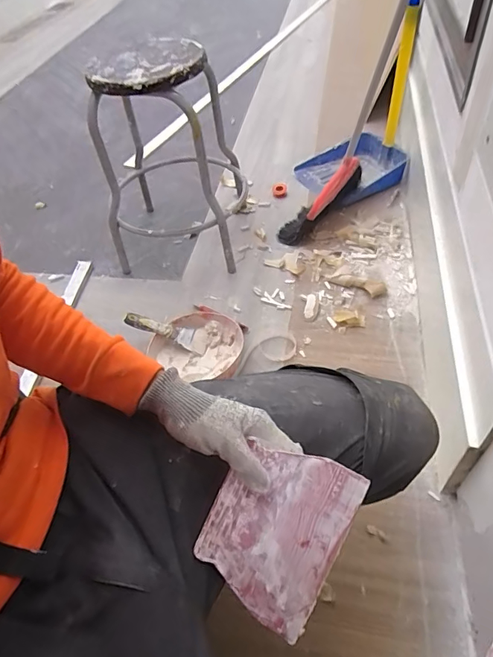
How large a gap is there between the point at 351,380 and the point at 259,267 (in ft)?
2.331

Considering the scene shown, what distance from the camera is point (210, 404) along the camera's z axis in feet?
1.508

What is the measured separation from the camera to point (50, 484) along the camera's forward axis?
0.470 metres

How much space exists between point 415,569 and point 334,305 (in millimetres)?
588

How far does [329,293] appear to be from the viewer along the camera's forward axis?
1124 millimetres

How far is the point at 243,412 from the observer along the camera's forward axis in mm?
462

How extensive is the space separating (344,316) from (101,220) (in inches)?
32.25

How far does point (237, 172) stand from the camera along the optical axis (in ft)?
4.208

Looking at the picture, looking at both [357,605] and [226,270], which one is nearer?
[357,605]

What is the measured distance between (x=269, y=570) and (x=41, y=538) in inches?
8.91

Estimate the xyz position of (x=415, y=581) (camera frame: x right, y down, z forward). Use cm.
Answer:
(26.5, 39.5, 69.9)

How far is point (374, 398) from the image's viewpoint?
54.0cm

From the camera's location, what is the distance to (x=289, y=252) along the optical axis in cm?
123.8

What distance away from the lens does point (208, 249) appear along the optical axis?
1304 mm

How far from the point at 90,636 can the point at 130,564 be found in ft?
0.224

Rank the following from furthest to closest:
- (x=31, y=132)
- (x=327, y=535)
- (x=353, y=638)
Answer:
1. (x=31, y=132)
2. (x=353, y=638)
3. (x=327, y=535)

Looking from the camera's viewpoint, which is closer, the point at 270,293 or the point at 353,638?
the point at 353,638

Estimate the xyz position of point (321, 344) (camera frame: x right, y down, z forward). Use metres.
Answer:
(0.171, 0.037, 1.025)

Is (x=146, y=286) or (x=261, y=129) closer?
(x=146, y=286)

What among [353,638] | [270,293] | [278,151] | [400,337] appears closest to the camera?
[353,638]

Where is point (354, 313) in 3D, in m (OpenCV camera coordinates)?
(0.254, -0.034, 1.056)

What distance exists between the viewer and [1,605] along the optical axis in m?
0.406

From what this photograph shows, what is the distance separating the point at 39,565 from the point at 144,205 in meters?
1.194
